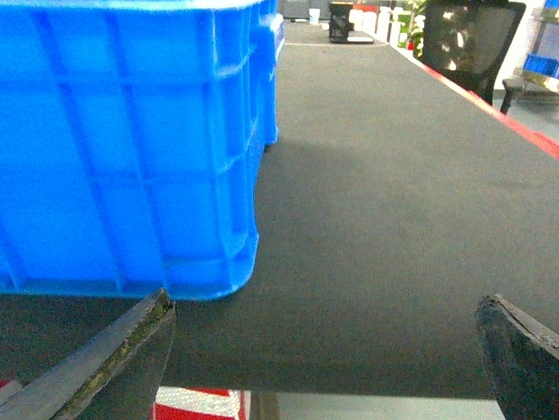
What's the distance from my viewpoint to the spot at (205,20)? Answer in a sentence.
In camera coordinates, the spot at (205,20) has a depth of 0.154 m.
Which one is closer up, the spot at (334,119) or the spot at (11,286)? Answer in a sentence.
Of the spot at (334,119) and the spot at (11,286), the camera is closer to the spot at (11,286).
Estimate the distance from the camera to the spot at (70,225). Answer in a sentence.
The depth of the spot at (70,225) is 0.205 m.
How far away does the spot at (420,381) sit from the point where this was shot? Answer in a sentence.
As far as I can tell, the spot at (420,381) is 0.209 m from the camera.
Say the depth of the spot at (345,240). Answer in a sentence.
The z-distance from the camera to the spot at (345,240) is 0.299 m.
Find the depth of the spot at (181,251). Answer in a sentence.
Relative to the camera, the spot at (181,251) sits at a depth of 0.220 m.
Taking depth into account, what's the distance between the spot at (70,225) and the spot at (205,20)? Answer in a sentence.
The distance from the spot at (70,225) to the spot at (205,20) is 0.128 m.
